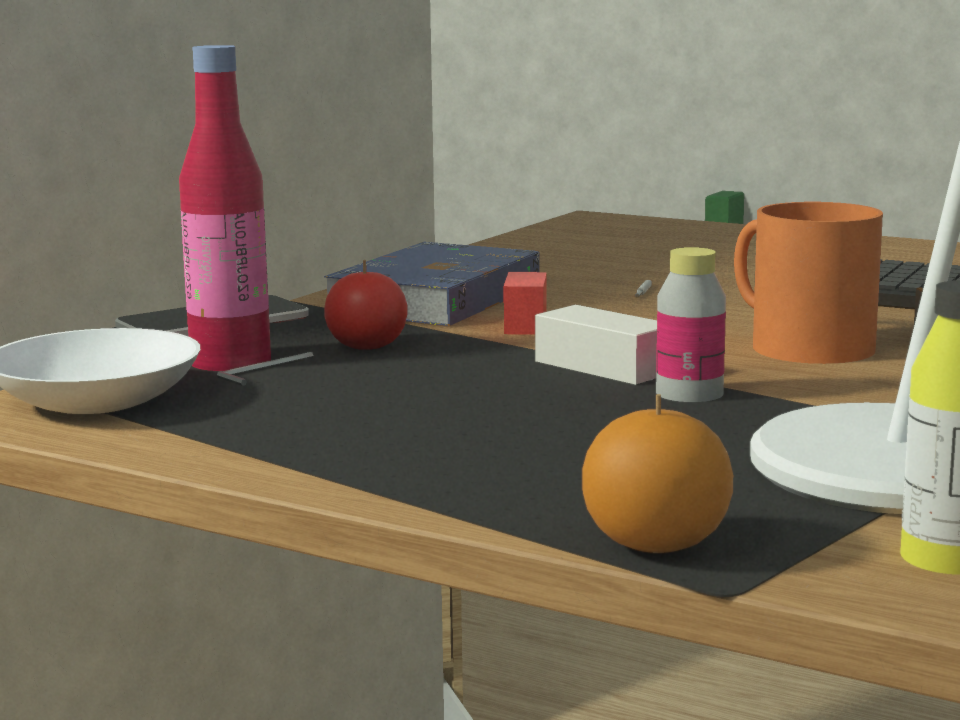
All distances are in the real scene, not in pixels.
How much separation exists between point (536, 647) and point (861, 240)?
1790 millimetres

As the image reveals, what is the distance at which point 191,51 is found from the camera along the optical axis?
5.084ft

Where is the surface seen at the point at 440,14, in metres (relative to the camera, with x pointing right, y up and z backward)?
(-0.090, 0.785, -3.614)

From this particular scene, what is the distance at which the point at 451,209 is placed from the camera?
3.719 metres

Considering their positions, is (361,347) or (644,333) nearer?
(644,333)

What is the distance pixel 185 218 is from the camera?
3.756 ft

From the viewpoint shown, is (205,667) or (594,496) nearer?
(594,496)

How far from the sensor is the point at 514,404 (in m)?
1.069

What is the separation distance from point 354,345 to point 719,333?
0.290 meters

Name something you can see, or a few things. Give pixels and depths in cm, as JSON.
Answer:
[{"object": "block", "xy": [524, 301], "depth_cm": 125.7}, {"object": "bowl", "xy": [95, 363], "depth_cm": 113.7}]

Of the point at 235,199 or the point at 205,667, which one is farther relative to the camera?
the point at 205,667

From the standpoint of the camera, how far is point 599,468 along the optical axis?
0.787 meters

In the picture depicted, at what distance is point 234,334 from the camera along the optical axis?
3.791 feet

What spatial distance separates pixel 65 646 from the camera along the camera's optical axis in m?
1.501

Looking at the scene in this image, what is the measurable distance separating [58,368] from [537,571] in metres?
0.466

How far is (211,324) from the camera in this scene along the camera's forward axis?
3.785ft

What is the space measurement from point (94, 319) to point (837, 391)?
72.0 centimetres

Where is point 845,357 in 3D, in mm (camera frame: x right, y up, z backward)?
(268, 2, -1167)
